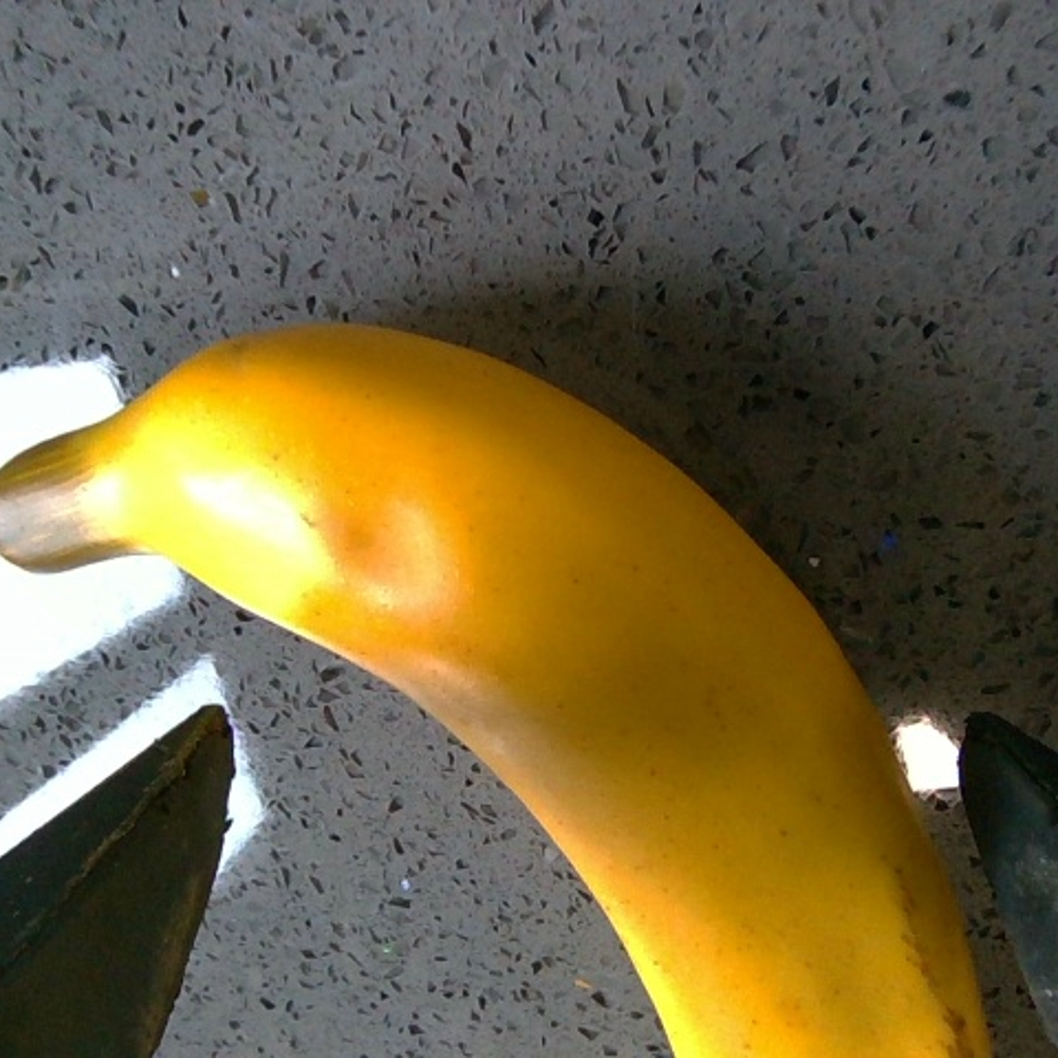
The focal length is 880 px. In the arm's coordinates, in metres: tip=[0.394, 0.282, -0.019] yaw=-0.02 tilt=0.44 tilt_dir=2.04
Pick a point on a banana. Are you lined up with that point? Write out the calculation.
Banana: pixel (389, 494)
Spot straight below the gripper: (593, 735)
Gap right in the image ≈ -0.019 m
Gap up in the image ≈ 0.028 m
Image right, in the arm's axes = (cos(yaw), sin(yaw)) = (cos(-0.02), sin(-0.02)) = (1.000, -0.020)
Image up, in the arm's axes = (-sin(yaw), cos(yaw)) = (0.020, 1.000)
Move = gap right × image right + gap up × image up = -0.019 × (1.000, -0.020) + 0.028 × (0.020, 1.000) = (-0.018, 0.028) m
New position = tip + move = (0.394, 0.282) + (-0.018, 0.028) = (0.376, 0.310) m
Length of the move = √((-0.018)² + 0.028²) = 0.033 m
Lined up (within 0.02 m)? 0.033 ≥ 0.02, so no
